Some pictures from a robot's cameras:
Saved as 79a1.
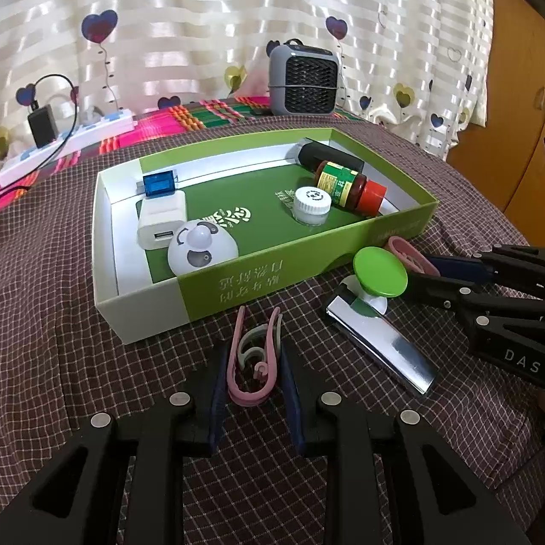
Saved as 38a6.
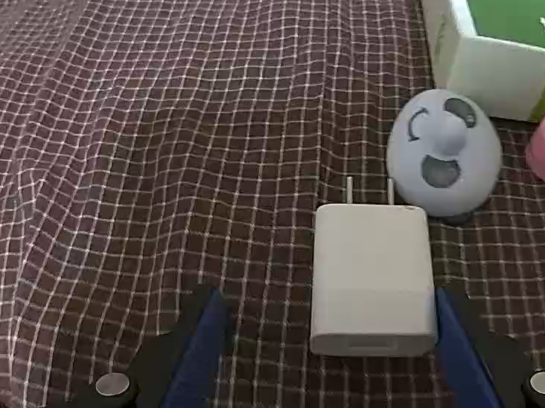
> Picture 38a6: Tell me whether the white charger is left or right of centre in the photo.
Right
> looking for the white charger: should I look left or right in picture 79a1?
Left
